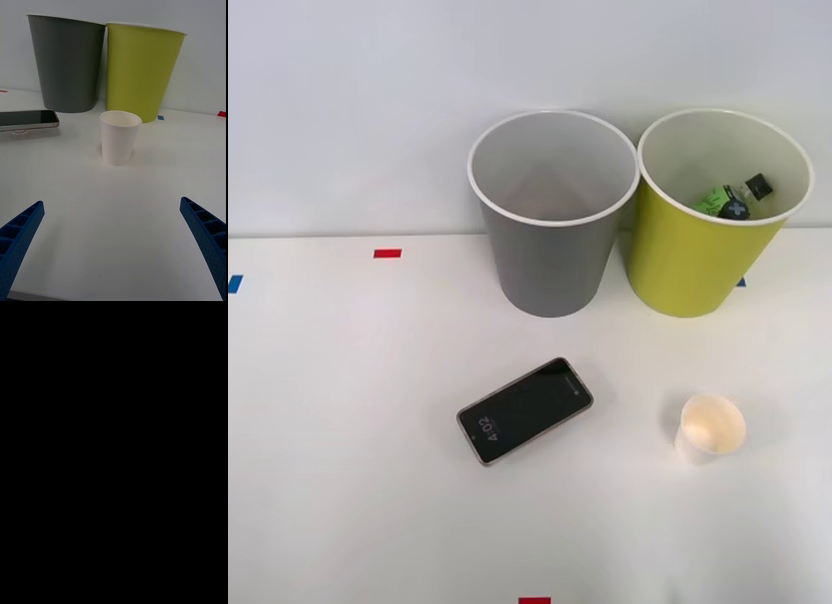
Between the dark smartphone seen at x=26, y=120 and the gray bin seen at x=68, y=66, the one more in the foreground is the dark smartphone.
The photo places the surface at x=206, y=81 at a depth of 606 millimetres.
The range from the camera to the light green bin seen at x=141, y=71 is 441 millimetres.
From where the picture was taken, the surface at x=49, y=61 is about 457 millimetres away.
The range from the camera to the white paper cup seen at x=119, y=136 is 293 millimetres.
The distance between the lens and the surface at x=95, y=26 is 431 millimetres.
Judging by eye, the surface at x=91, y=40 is 445 millimetres from the camera.
